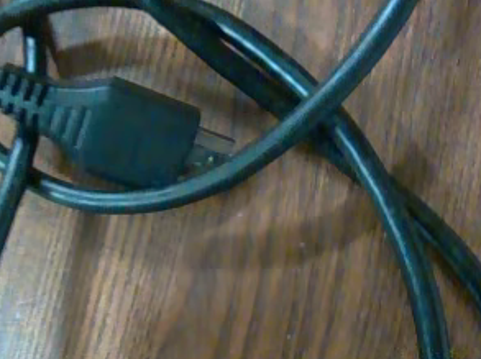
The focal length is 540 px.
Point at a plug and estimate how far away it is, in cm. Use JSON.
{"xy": [123, 128], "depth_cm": 11.0}
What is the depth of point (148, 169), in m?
0.113
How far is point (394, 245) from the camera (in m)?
0.111
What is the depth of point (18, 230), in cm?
13.2
